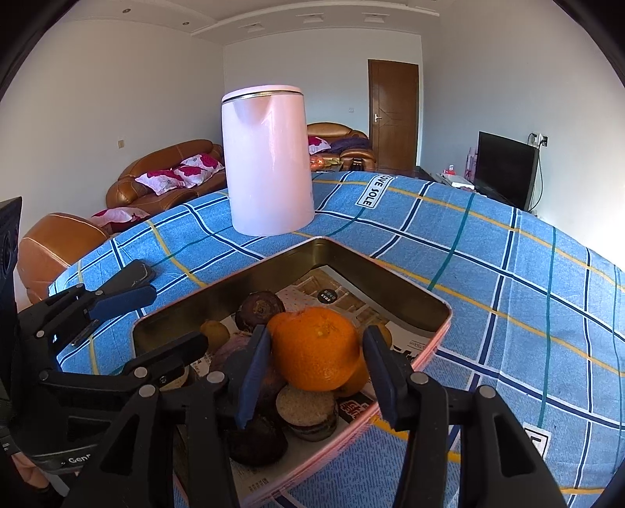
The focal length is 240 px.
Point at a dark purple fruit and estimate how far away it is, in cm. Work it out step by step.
Position in the image: (261, 306)
Edges: (236, 324), (277, 296)
Apparent size = sqrt((277 - 236)^2 + (324 - 296)^2) = 50 px
Actual size ≈ 4.1 cm
Distance = focal length * actual size / apparent size = 240 * 4.1 / 50 = 19.7 cm
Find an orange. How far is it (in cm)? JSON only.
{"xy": [315, 348], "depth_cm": 10.6}
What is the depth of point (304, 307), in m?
0.220
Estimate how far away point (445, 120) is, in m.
2.373
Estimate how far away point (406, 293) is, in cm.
18.2
